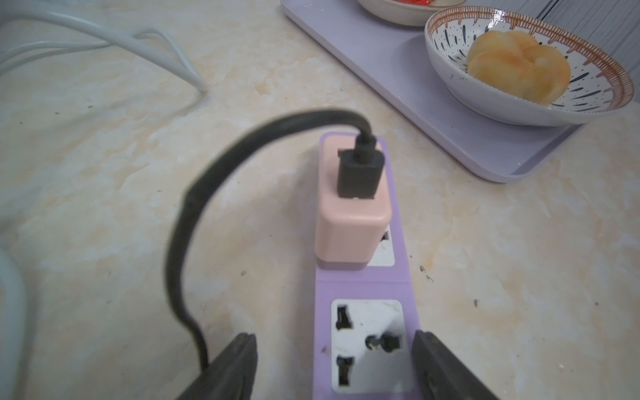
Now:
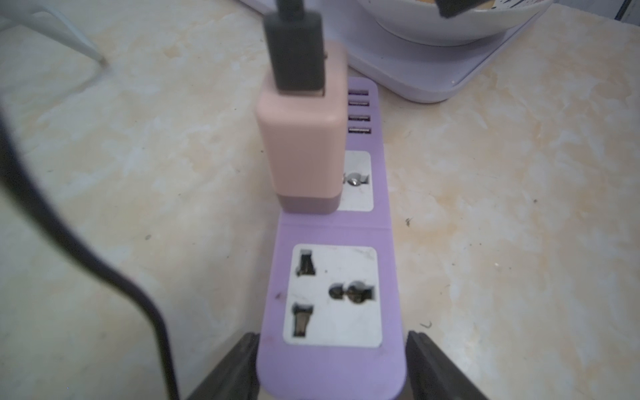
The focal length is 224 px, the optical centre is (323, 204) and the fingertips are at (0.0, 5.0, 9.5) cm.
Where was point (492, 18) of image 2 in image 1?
[559, 115]
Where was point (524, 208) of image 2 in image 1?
[586, 309]
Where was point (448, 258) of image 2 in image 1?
[513, 348]
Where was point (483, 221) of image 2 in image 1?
[546, 315]
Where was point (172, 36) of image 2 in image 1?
[262, 72]
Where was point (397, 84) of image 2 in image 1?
[467, 158]
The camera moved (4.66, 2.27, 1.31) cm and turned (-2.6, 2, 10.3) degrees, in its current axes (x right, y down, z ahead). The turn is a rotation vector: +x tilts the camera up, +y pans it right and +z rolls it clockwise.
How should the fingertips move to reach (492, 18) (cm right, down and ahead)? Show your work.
Match in image 1: (559, 115)
Lens distortion: small, but non-square pixels can throw off triangulation
Estimated depth ~ 16.3 cm
Right of the camera ~ 12.3 cm
Down from the camera ~ -12.7 cm
From the fingertips = (right, down, depth) - fingertips = (12.3, -12.7, 16.3) - (0.0, 5.0, 9.5) = (12.3, -17.7, 6.8) cm
Between the fingers? no
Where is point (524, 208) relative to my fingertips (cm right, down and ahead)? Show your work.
Match in image 1: (586, 309)
Lens distortion: small
With the camera's turn undone = (586, 309) rotated by (2.6, -2, -10.3) degrees = (577, 248)
Disparity in x = 577 - 524 = 53 px
Pixels from centre = 577 - 323 = 254 px
Depth = (focal length * move right - pixels from centre * move ahead) / disparity = (224 * 4.66 - 254 * 1.31) / 53 = (1043.84 - 332.74) / 53 = 711.1 / 53 = 13.4 cm
Right of the camera = (x - centre x) * depth / focal length = (524 - 323) * 13.4 / 224 = 12.0 cm
Down from the camera = (y - centre y) * depth / focal length = (208 - 204) * 13.4 / 224 = 0.2 cm
From the fingertips = (right, down, depth) - fingertips = (12.0, 0.2, 13.4) - (0.0, 5.0, 9.5) = (12.0, -4.8, 3.9) cm
Between the fingers? no
